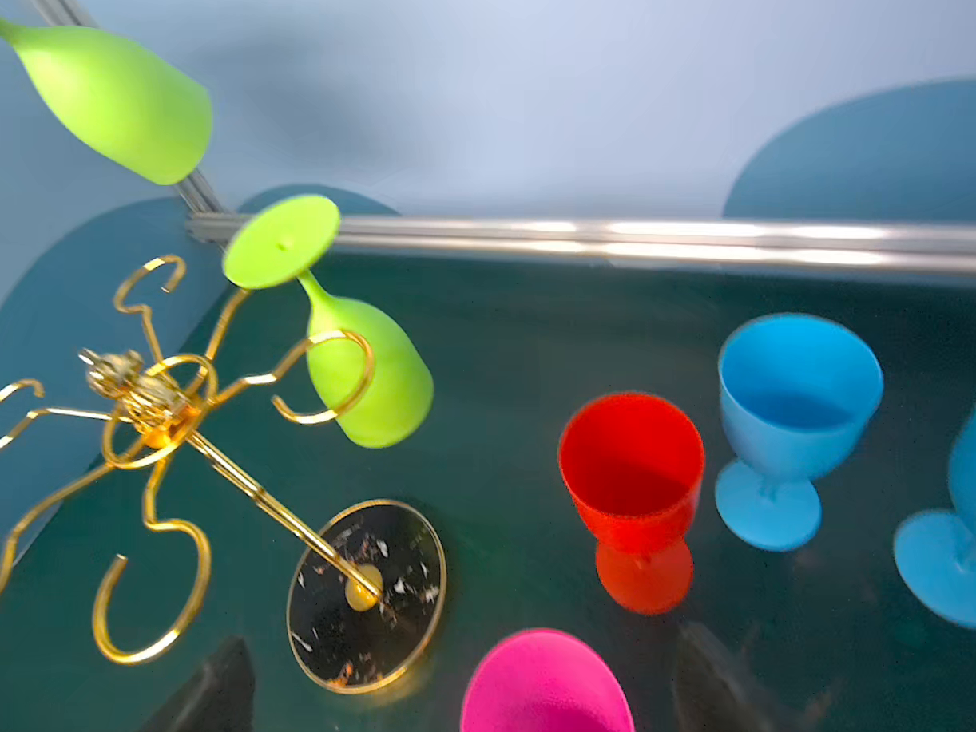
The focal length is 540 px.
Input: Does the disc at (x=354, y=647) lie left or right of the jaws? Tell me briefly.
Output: Left!
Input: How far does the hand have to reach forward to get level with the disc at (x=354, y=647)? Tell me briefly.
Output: 24 centimeters forward.
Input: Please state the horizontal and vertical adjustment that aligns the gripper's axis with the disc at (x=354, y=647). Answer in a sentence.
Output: It's 8 centimeters left and 33 centimeters down.
